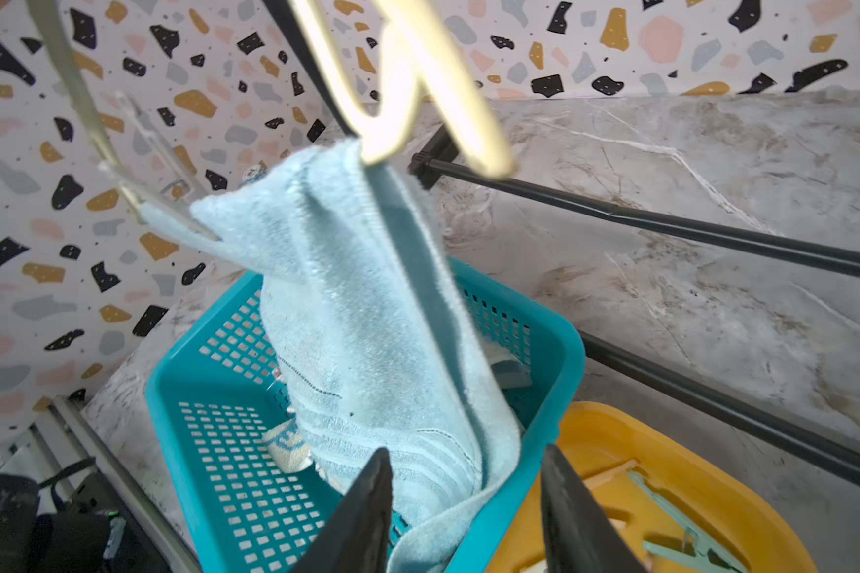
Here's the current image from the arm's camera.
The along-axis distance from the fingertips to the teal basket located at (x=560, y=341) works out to 122 millimetres.
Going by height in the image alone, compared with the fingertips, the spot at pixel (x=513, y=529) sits lower.
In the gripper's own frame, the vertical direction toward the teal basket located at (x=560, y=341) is down.
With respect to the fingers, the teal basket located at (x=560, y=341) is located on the right.
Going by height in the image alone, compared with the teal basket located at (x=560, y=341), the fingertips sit lower.
